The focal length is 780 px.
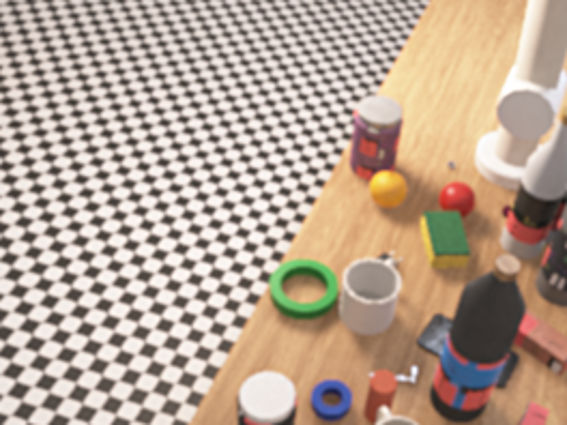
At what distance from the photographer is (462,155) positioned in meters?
1.526

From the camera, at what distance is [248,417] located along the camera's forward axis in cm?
100.9

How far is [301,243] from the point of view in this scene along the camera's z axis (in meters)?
1.346

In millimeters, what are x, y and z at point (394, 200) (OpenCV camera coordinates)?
(195, -22, 1378)

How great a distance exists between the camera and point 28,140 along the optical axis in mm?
2608

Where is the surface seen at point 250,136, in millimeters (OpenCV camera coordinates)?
(-102, -250, 2676)

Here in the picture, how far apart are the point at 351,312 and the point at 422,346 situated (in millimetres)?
125

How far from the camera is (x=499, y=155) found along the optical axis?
57.60 inches

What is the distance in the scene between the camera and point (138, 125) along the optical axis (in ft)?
8.806

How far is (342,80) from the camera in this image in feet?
9.584

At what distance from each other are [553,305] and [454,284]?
6.84 inches

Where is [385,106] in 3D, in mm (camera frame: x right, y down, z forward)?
(182, -189, 1396)

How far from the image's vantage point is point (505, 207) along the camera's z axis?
4.654 ft

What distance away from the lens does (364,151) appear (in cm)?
141.4

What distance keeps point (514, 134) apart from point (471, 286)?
0.518m
